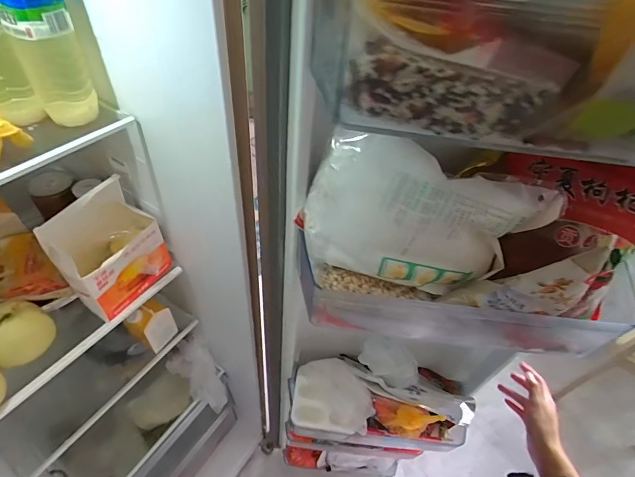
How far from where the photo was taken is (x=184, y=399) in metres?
1.10

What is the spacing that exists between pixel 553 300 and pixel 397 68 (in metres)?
0.27

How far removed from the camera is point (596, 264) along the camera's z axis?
0.976 ft

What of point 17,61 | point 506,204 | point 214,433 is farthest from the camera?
point 214,433

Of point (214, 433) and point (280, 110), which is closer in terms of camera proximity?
point (280, 110)

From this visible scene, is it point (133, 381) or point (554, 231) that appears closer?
point (554, 231)

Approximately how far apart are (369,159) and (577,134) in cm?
15.3

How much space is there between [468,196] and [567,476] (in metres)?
0.45

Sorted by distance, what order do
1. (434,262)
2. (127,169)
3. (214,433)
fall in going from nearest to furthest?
(434,262)
(127,169)
(214,433)

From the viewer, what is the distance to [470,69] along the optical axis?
20.0cm

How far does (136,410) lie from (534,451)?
3.251 ft

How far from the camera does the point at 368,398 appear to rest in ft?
2.31

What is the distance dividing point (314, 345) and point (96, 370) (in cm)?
57.5

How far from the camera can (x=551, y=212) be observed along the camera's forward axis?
322 millimetres

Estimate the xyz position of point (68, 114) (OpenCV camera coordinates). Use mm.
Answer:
(-311, -155, 450)

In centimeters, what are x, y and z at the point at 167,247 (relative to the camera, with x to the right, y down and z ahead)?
(-28.6, 1.7, 68.7)

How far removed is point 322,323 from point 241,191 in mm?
208

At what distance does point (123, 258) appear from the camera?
1.939 ft

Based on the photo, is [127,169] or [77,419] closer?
[127,169]

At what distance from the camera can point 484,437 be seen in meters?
1.41

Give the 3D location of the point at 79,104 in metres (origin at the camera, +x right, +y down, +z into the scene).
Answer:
(-0.299, -0.168, 0.451)

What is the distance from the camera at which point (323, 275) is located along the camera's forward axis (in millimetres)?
408

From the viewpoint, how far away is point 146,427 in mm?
1033
